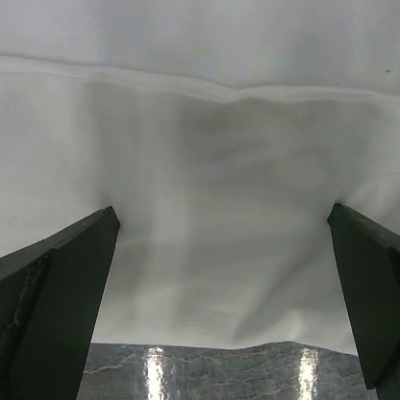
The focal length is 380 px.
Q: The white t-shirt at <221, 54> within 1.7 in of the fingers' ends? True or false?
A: false
